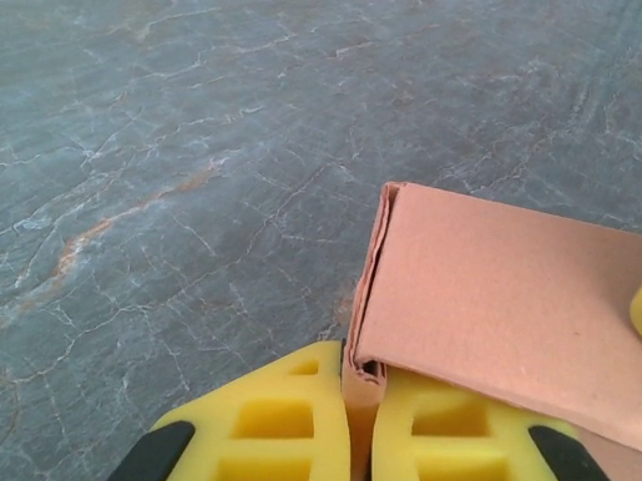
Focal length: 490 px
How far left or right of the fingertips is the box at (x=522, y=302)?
2.5 centimetres right
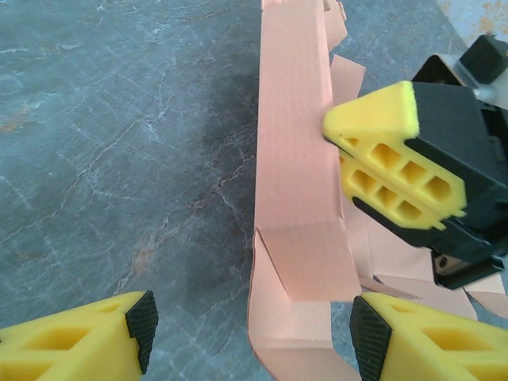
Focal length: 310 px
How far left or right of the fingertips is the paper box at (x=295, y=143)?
1.8 centimetres right
